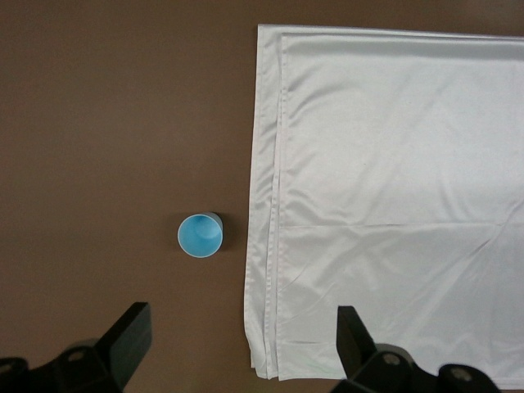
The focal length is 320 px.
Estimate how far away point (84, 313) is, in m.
0.65
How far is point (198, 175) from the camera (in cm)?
61.3
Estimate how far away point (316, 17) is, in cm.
57.2
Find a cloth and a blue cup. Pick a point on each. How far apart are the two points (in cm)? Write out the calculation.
Cloth: pixel (386, 196), depth ≈ 61.8 cm
Blue cup: pixel (201, 235), depth ≈ 62.9 cm
Difference in the image plane ≈ 37.2 cm
Depth difference = 62.9 − 61.8 = 1.1 cm
Total distance = √(difference in the image plane² + depth difference²) = √(37.2² + 1.1²) = 37.2 cm
